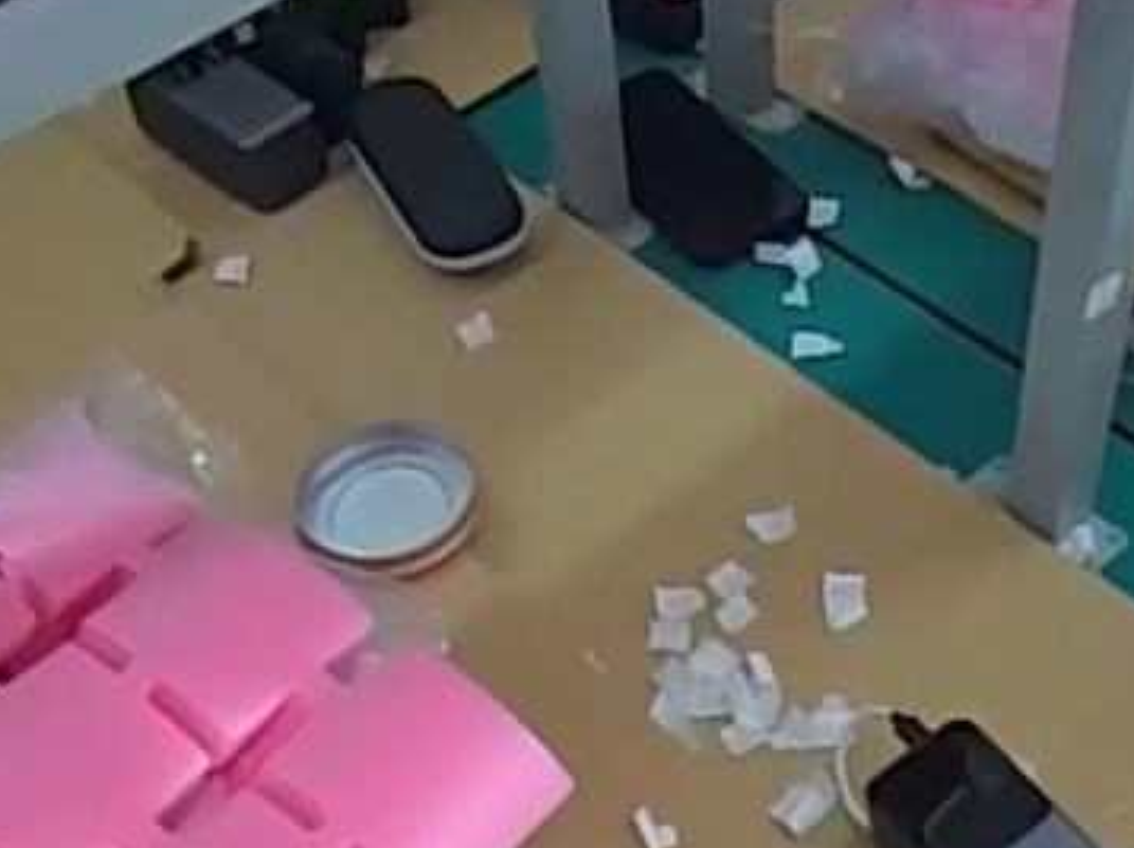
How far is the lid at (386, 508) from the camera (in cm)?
84.6
